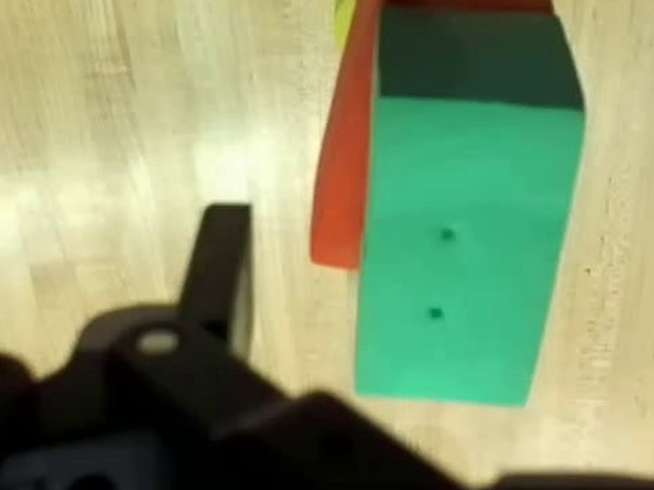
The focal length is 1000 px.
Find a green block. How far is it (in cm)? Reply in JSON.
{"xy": [477, 108], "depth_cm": 17.5}
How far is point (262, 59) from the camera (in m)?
0.508
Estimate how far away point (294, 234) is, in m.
0.564
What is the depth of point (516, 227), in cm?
18.8
